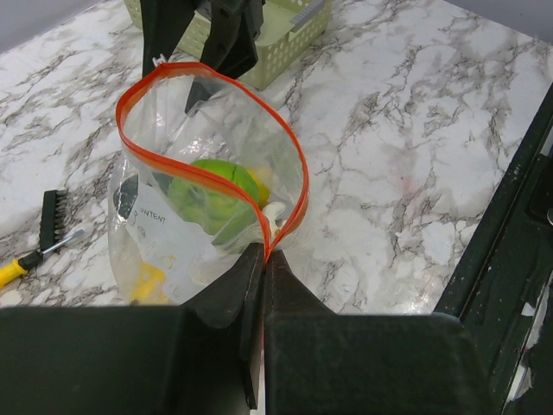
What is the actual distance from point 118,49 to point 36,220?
0.306 metres

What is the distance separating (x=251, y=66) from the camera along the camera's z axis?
0.300m

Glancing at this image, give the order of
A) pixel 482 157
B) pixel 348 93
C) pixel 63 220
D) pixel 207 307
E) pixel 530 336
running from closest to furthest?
pixel 207 307 → pixel 530 336 → pixel 63 220 → pixel 482 157 → pixel 348 93

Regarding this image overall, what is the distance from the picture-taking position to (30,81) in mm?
496

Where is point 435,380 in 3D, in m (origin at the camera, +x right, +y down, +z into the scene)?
(0.013, 0.014, 0.029)

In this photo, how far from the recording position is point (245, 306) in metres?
0.081

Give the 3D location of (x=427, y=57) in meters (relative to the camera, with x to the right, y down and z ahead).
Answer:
(0.245, -0.254, 0.553)

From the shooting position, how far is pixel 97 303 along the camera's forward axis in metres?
0.349

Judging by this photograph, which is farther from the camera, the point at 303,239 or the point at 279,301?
the point at 303,239

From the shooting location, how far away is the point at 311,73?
524 millimetres

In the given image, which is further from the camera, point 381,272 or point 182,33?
point 381,272

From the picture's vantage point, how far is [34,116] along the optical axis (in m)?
0.464

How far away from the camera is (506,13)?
0.610m

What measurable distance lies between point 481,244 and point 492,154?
144 millimetres

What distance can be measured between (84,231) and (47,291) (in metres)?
0.073

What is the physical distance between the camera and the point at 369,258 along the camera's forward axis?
0.384 metres

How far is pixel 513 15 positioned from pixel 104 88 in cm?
71.2
